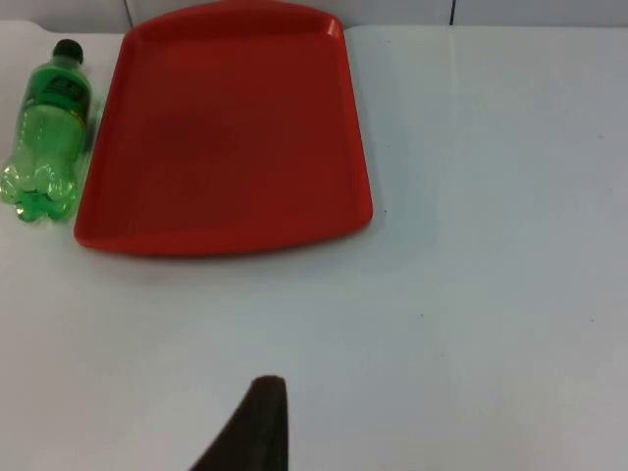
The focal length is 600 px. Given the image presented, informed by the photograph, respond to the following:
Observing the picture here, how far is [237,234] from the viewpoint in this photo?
19.85 inches

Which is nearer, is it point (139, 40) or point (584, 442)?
point (584, 442)

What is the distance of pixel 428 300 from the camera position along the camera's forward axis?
0.464 m

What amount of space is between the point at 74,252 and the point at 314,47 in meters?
0.363

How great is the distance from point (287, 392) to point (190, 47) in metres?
0.460

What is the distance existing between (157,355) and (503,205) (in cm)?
31.7

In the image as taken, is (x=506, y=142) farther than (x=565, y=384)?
Yes

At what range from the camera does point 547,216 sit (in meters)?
0.517

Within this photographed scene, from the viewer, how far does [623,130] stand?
0.585 metres

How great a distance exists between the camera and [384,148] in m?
0.582

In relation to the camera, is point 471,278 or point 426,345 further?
point 471,278

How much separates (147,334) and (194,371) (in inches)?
2.03

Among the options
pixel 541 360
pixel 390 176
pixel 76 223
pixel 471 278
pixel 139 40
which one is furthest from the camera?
pixel 139 40

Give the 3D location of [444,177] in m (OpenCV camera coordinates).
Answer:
(0.121, -0.070, 0.554)

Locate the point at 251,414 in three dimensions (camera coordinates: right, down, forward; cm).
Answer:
(-1.0, 2.6, 9.6)

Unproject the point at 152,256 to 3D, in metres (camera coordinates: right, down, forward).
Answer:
(-0.135, 0.003, 0.503)

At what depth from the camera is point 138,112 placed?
62.7 centimetres

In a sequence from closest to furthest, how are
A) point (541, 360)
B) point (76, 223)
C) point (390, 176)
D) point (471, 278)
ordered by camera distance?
1. point (541, 360)
2. point (471, 278)
3. point (76, 223)
4. point (390, 176)

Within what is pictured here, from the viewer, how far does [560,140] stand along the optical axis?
580mm

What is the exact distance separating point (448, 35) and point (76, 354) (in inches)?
21.16

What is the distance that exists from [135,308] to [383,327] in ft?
0.632

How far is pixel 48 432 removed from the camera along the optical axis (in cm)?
40.7

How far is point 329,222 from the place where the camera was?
1.693 ft
